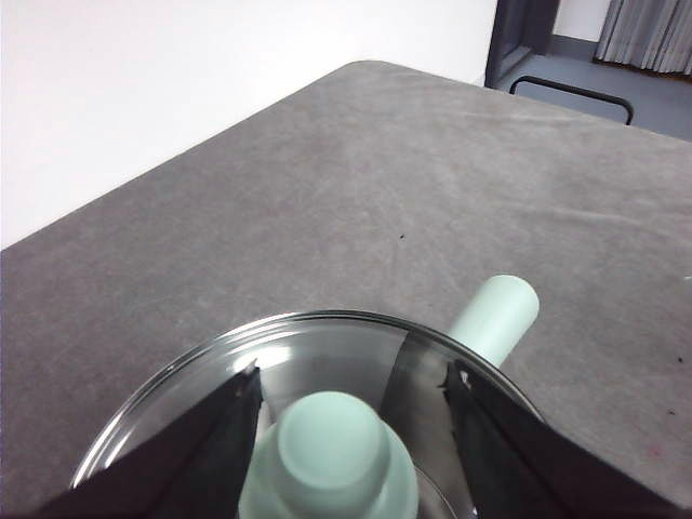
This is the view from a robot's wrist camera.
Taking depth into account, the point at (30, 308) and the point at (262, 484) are 0.357 m apart.
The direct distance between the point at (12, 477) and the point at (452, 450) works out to 0.269 m.
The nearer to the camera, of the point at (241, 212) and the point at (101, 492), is the point at (101, 492).
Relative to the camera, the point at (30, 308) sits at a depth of 0.394 m.
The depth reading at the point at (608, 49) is 2.758 m.
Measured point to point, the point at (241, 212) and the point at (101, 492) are 0.434 m apart.
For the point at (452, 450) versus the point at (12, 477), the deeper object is the point at (12, 477).
